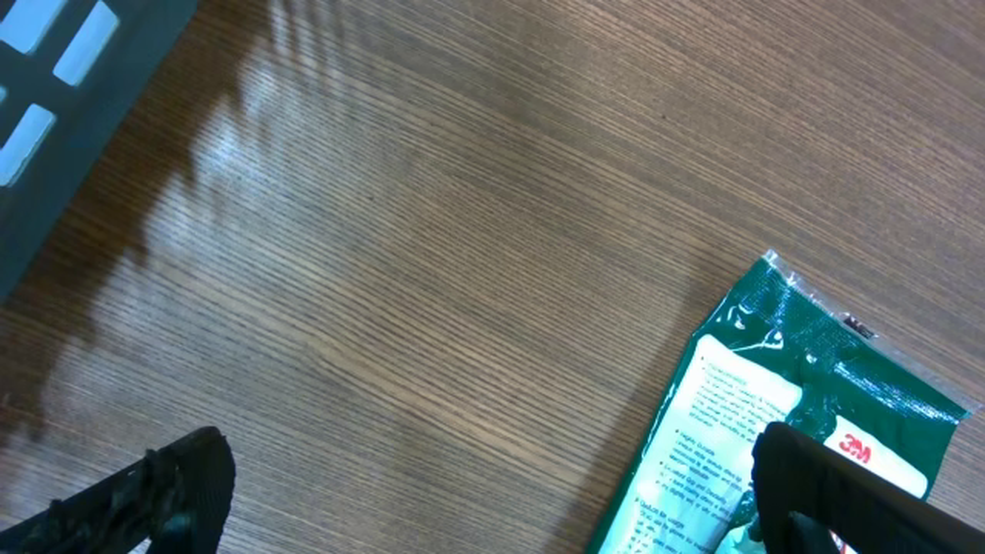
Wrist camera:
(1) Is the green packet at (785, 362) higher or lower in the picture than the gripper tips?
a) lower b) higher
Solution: b
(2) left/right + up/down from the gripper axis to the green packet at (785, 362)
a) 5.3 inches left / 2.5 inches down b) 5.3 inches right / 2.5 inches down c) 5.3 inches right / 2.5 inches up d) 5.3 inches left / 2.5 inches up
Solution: b
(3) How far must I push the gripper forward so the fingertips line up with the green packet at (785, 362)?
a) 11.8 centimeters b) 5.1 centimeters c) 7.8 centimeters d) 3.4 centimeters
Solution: a
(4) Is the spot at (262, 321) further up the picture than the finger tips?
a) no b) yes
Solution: b
